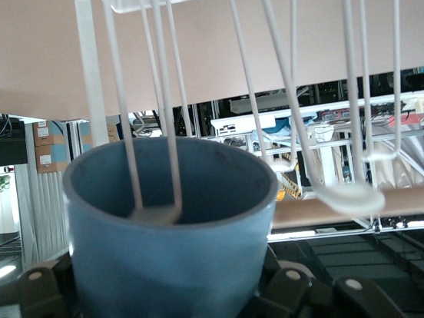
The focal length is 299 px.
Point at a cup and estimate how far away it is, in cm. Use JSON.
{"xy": [167, 265], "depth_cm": 7.3}
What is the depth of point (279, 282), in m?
0.10
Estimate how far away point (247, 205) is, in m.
0.12
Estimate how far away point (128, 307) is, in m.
0.08
